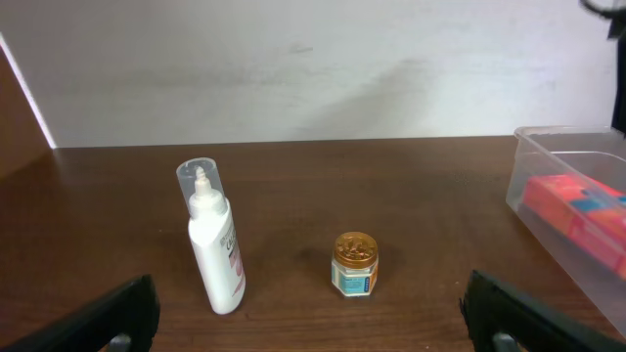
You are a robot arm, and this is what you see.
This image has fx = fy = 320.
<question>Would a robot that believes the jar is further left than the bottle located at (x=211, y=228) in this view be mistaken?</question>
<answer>yes</answer>
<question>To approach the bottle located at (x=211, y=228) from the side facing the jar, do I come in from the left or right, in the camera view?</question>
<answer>right</answer>
